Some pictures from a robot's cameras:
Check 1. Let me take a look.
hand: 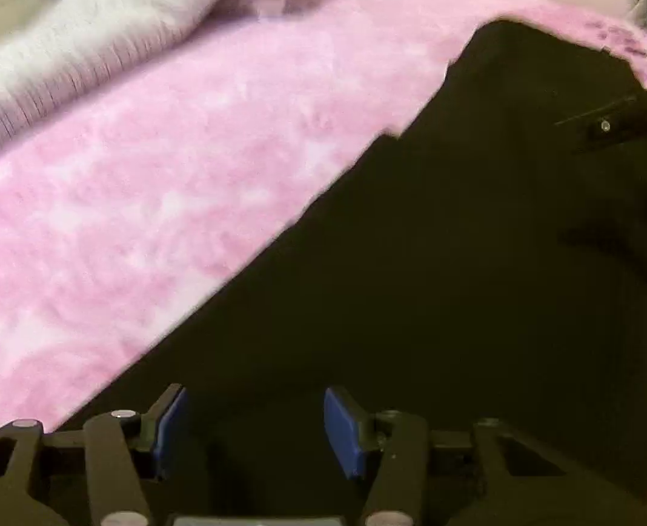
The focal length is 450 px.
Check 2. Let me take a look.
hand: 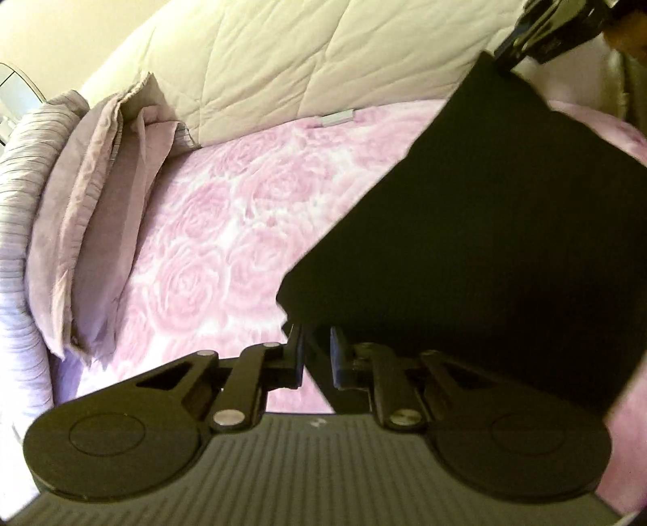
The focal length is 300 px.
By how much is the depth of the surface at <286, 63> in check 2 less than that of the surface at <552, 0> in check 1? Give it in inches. 21.6 inches
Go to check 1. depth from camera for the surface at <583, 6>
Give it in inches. Roughly 30.8 inches
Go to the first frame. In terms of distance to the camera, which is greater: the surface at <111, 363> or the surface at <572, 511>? The surface at <111, 363>
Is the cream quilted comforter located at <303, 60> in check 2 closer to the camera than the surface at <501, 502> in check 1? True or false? False
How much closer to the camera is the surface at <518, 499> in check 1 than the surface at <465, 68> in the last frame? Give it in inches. 6.2 inches
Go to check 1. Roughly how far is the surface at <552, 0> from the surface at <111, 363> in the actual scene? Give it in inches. Roughly 43.4 inches
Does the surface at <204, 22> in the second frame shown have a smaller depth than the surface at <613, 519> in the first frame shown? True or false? False
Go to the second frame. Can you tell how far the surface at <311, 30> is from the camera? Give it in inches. Roughly 9.2 inches
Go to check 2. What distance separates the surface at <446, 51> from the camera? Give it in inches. Roughly 8.4 inches
